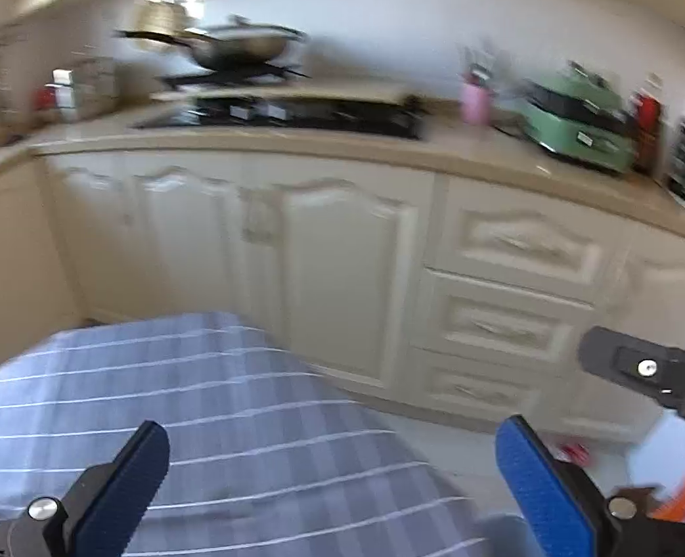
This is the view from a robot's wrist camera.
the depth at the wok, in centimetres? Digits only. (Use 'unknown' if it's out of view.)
91.5
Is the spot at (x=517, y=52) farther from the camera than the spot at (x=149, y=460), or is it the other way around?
spot at (x=517, y=52)
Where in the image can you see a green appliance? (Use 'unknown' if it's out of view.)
(x=580, y=123)
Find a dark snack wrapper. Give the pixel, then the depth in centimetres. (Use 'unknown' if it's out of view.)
unknown
